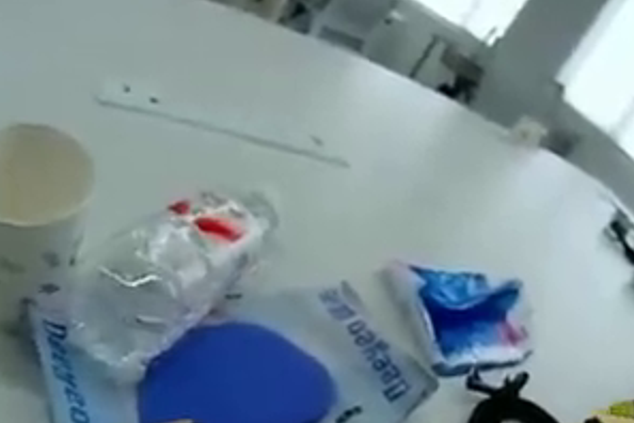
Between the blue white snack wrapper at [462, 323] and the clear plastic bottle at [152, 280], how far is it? 25.7 cm.
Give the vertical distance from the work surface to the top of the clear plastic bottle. 6.0 cm.
